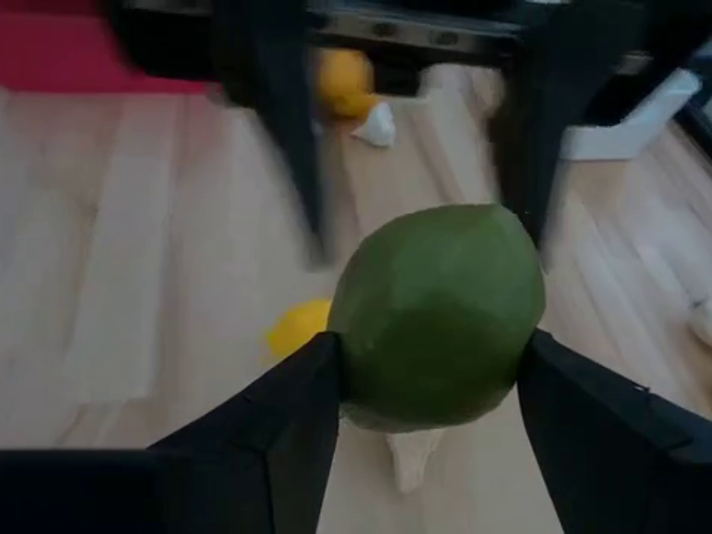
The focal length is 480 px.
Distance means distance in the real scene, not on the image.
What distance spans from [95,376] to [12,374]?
4.2 centimetres

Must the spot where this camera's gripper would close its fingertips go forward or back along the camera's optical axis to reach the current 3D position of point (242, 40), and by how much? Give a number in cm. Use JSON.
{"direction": "forward", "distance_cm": 2.4}

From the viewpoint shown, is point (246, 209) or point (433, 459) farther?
point (246, 209)

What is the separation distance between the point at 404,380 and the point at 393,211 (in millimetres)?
297

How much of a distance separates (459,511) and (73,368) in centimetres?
22.7

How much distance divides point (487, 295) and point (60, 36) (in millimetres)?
429

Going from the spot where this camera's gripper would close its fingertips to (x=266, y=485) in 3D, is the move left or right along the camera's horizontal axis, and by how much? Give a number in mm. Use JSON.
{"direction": "left", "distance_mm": 29}

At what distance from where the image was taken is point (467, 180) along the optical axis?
416 millimetres

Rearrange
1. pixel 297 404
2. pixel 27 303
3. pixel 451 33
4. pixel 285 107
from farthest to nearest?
pixel 27 303, pixel 451 33, pixel 285 107, pixel 297 404

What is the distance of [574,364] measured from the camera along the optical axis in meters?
0.084

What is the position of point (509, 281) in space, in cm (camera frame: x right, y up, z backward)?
(3.0, -0.3, -9.1)

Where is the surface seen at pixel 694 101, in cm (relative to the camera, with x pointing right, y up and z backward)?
(38.8, 19.0, -52.3)

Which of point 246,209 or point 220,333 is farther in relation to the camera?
point 246,209

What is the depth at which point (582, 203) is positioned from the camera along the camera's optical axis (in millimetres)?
415

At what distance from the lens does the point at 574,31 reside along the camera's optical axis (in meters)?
0.134

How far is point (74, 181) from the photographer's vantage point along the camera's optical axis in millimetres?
363

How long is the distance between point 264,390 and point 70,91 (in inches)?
17.53

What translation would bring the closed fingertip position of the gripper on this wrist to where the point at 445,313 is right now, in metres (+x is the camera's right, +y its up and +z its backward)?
(-0.001, 0.011, 0.019)

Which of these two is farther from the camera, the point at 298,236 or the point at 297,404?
the point at 298,236

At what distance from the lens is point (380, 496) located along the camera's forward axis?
253 mm

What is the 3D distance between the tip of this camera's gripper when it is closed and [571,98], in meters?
0.088

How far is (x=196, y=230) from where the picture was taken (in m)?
0.349

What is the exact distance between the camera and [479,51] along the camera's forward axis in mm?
160

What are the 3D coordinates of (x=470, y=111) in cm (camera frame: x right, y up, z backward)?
(11.6, 15.6, -48.0)

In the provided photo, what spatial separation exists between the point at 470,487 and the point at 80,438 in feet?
0.684

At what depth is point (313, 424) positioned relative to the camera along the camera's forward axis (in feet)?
0.268

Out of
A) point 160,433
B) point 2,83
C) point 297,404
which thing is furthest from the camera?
point 2,83
